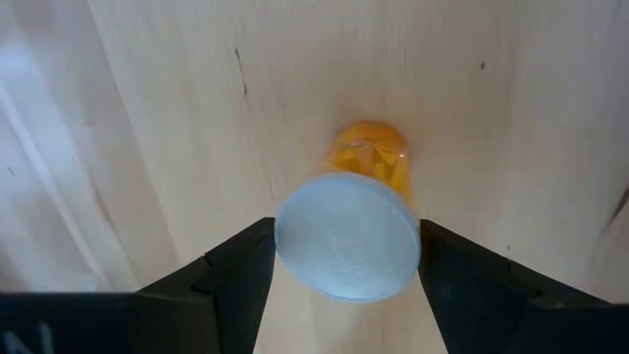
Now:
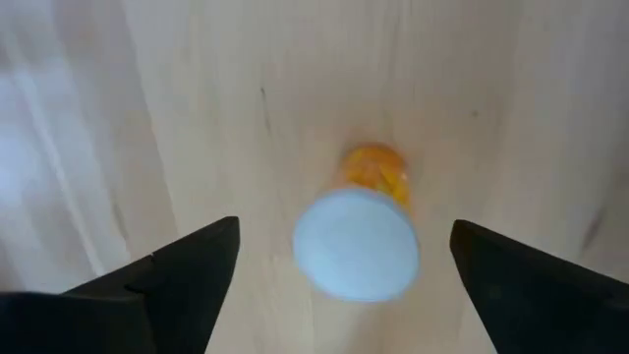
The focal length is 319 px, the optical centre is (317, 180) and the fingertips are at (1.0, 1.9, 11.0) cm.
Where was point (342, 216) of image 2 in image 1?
[331, 207]
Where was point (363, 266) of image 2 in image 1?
[356, 263]
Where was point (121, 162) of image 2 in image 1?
[98, 146]
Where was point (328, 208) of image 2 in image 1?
[316, 197]
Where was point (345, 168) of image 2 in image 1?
[337, 148]
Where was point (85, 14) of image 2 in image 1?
out of view
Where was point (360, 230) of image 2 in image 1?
[350, 220]
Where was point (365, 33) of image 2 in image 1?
out of view
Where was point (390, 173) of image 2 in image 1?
[388, 152]
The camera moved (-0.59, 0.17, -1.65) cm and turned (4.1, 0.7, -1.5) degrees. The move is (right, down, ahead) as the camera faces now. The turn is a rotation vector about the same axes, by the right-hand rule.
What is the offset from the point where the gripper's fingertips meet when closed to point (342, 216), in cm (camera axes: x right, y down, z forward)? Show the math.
In image 1: (331, 207)
Lens distortion: small
With the camera's turn undone = (331, 207) rotated by (-4.1, -0.7, 1.5) degrees = (326, 230)
Disparity in x = 326 - 342 = -16 px
Pixels from centre = 326 - 317 = 9 px
Depth = (focal length · move right - pixels from centre · move ahead) / disparity = (319 · (-0.59) - 9 · (-1.65)) / (-16) = (-188.21 - (-14.85)) / (-16) = -173.36 / (-16) = 10.8 cm
Right of the camera = (x - centre x) · depth / focal length = (342 - 317) · 10.8 / 319 = 0.8 cm
Down from the camera = (y - centre y) · depth / focal length = (216 - 180) · 10.8 / 319 = 1.2 cm
Offset = (right, down, depth) - fingertips = (0.8, 1.2, 10.8) - (1.0, 1.9, 11.0) = (-0.2, -0.7, -0.2) cm
Between the fingers? yes
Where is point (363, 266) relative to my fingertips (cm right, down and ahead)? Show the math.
In image 1: (356, 263)
Lens distortion: small
With the camera's turn undone = (356, 263) rotated by (-4.1, -0.7, 1.5) degrees = (350, 289)
Disparity in y = 289 - 266 = 23 px
Pixels from centre = 289 - 180 = 109 px
Depth = (focal length · move down - pixels from centre · move ahead) / disparity = (319 · 0.17 - 109 · (-1.65)) / 23 = (54.23 - (-179.85)) / 23 = 234.08 / 23 = 10.2 cm
Right of the camera = (x - centre x) · depth / focal length = (363 - 317) · 10.2 / 319 = 1.5 cm
Down from the camera = (y - centre y) · depth / focal length = (266 - 180) · 10.2 / 319 = 2.7 cm
Offset = (right, down, depth) - fingertips = (1.5, 2.7, 10.2) - (1.0, 1.9, 11.0) = (0.5, 0.8, -0.8) cm
Between the fingers? yes
